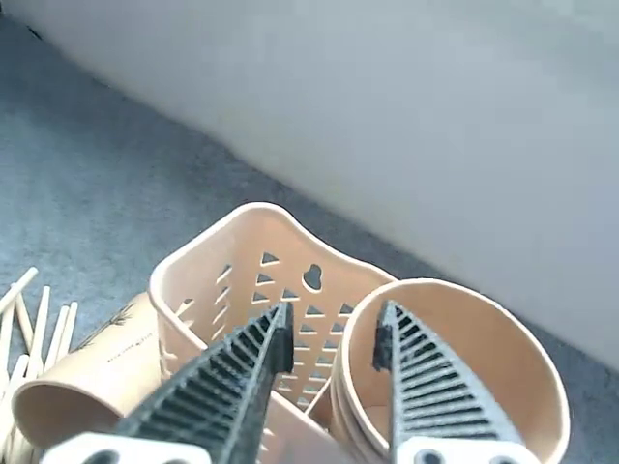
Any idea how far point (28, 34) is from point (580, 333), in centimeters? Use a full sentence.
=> The distance of point (28, 34) from point (580, 333) is about 73.2 centimeters.
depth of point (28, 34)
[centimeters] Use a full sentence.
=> In camera coordinates, point (28, 34) has a depth of 56.4 centimeters.
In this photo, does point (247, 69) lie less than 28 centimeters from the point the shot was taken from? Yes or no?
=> no
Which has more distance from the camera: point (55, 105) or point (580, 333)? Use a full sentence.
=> Of the two, point (580, 333) and point (55, 105), the farther is point (55, 105).
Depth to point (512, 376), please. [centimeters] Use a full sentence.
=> The depth of point (512, 376) is 16.2 centimeters.
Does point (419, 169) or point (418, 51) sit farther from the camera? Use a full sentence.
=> Of point (419, 169) and point (418, 51), the more distant from the viewpoint is point (419, 169).
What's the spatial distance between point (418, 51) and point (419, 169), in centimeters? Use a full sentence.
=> From point (418, 51) to point (419, 169) it is 10.2 centimeters.
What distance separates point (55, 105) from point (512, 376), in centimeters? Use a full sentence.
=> distance from point (55, 105) to point (512, 376) is roughly 51.2 centimeters
